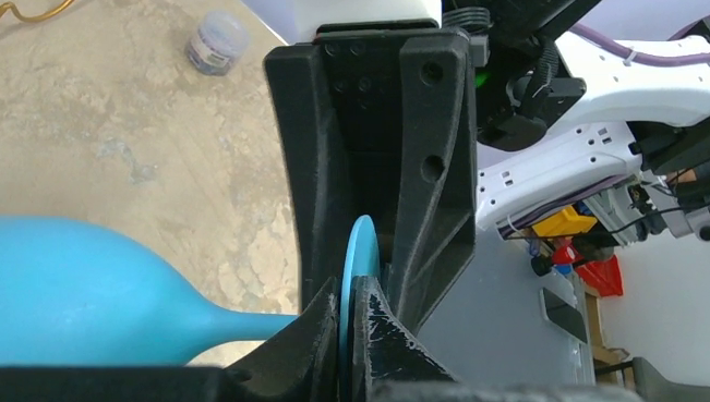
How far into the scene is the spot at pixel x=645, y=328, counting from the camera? about 2522 mm
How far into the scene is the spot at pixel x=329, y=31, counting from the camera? about 183 mm
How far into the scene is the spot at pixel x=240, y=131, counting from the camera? about 584 mm
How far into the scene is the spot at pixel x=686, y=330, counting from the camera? about 2349 mm
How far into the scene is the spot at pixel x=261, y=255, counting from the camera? about 519 mm
